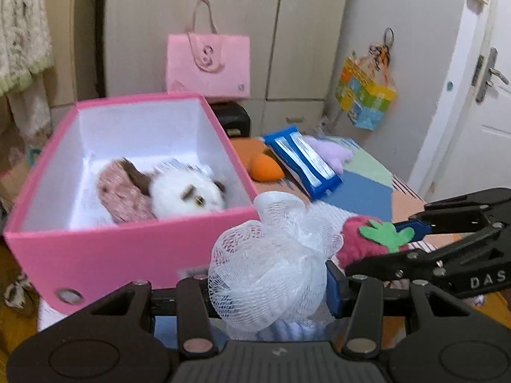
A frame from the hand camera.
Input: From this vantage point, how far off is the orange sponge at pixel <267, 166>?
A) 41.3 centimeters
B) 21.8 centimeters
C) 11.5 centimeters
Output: A)
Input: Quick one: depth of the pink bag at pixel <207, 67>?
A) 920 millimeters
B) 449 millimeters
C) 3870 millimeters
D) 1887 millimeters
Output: A)
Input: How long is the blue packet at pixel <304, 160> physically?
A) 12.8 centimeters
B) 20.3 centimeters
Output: A)
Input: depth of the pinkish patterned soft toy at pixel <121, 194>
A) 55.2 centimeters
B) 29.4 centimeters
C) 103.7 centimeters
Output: B)
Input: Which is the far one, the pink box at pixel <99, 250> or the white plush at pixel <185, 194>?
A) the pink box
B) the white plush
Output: B)
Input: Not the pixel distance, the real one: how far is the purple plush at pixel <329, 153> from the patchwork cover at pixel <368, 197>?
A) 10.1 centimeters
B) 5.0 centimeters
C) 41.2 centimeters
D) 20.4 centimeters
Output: A)
